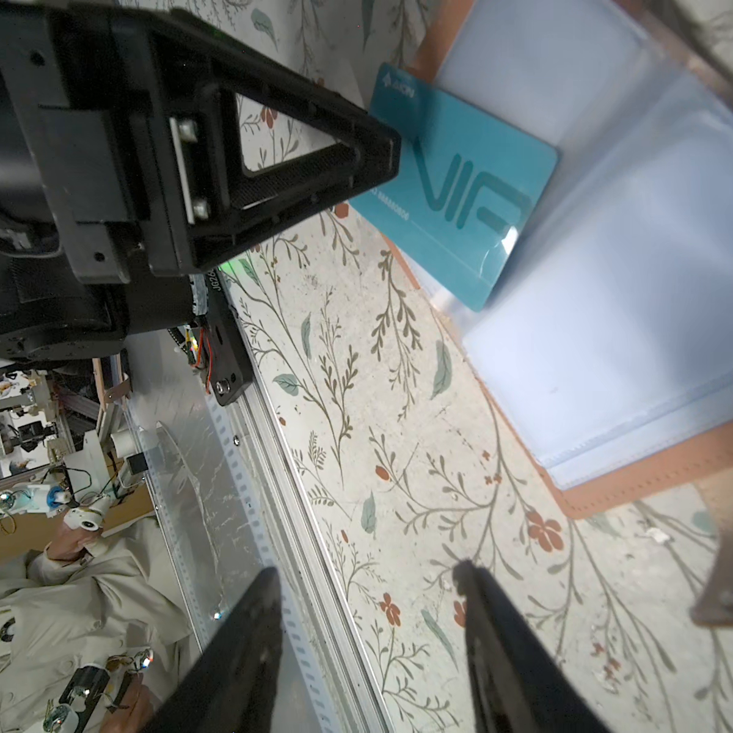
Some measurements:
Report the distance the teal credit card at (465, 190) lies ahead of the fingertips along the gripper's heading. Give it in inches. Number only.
3.7
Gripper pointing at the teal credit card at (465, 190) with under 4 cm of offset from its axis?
no
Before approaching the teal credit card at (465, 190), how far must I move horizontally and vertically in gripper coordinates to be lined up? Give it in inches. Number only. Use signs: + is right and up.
(1.2, 2.9)
